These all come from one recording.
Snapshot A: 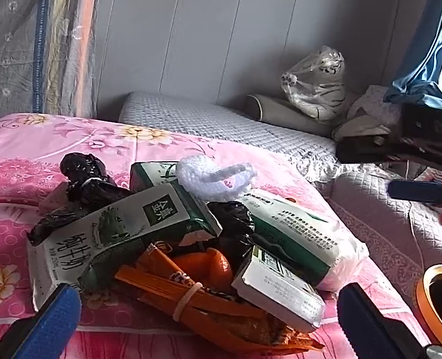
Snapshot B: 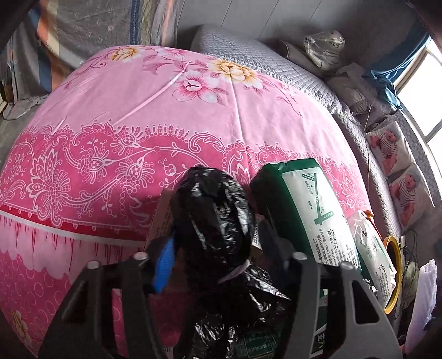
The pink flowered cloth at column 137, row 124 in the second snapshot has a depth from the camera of 0.18 m.
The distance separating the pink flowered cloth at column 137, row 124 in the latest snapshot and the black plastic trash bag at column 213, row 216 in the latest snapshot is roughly 0.16 m.
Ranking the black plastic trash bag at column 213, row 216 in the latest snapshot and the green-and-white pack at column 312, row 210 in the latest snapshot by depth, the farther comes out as the green-and-white pack.
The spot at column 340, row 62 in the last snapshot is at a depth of 1.18 m.
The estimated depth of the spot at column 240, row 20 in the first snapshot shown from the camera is 1.95 m.
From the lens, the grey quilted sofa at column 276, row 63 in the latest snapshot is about 0.92 m away.
